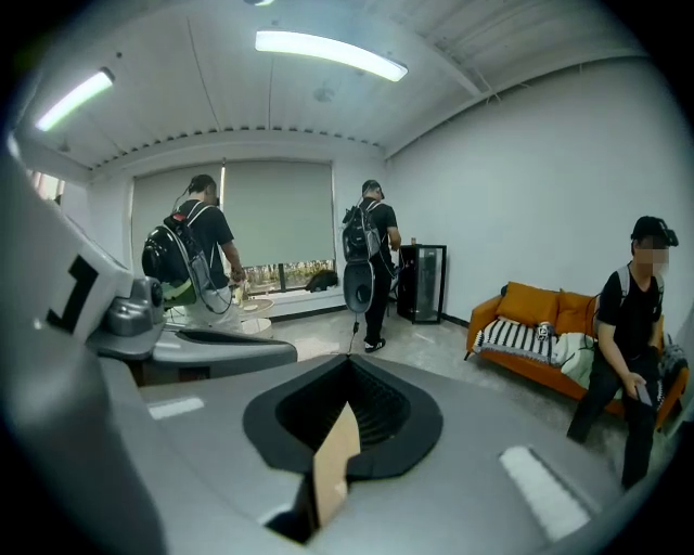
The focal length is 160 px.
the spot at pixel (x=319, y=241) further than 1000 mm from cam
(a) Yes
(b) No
a

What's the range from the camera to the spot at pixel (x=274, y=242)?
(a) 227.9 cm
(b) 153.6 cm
a

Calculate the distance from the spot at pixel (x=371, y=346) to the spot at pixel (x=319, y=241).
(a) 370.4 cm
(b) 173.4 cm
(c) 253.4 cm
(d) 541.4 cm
b

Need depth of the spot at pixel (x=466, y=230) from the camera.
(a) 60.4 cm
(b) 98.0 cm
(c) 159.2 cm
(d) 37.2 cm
c

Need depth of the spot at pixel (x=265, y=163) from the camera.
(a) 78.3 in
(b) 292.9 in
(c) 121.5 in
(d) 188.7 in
a

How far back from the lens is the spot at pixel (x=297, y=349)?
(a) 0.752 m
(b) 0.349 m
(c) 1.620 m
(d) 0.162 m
c

